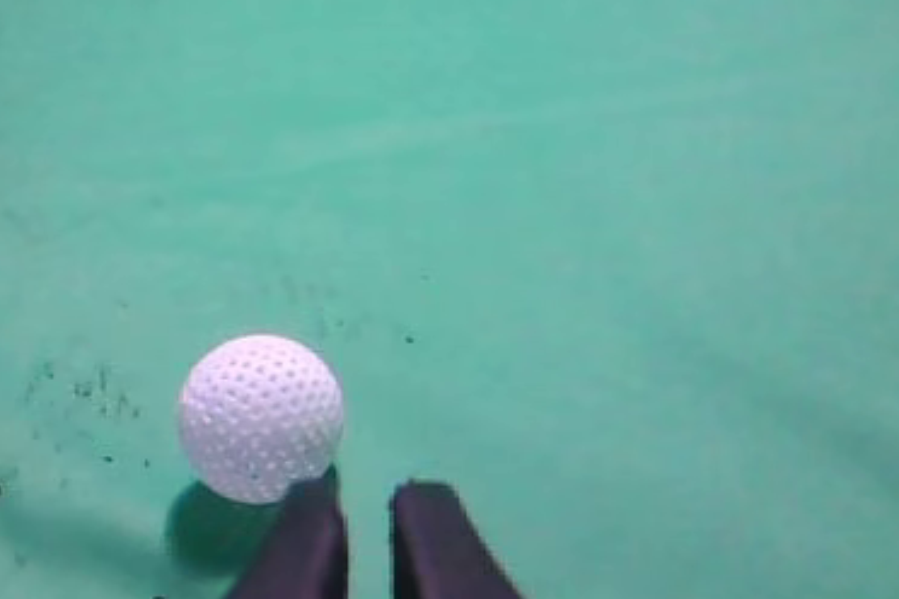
Operator: Where in the image do you see the white dimpled ball, and how far from the camera (in mm)? It may not be in the frame, in which case answer "n/a".
Robot: (262, 419), 265 millimetres
